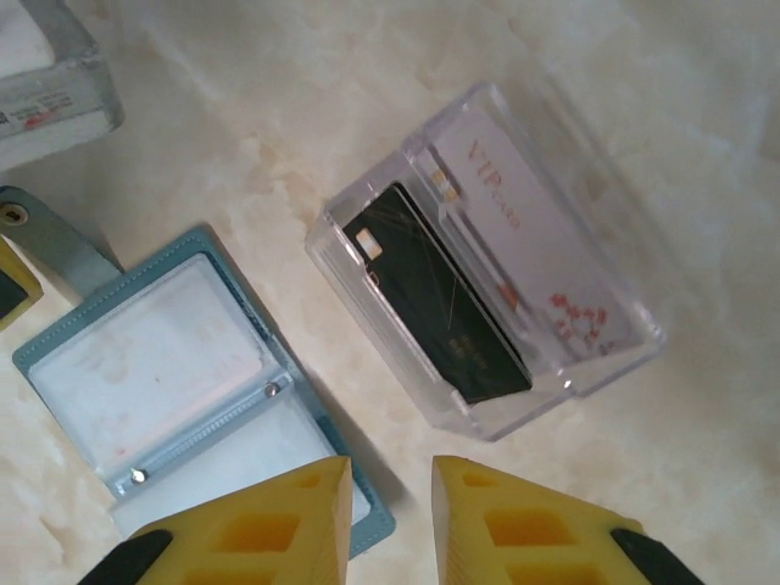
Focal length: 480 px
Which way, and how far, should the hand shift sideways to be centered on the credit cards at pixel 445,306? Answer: Right: 0.020 m
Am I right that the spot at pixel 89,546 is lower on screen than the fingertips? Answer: Yes
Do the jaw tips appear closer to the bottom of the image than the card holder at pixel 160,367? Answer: Yes
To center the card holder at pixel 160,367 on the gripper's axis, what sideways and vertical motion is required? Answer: Left: 0.099 m; down: 0.044 m
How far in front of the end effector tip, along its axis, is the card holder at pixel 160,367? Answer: ~0.104 m
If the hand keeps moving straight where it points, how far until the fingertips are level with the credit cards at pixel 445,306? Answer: ~0.085 m
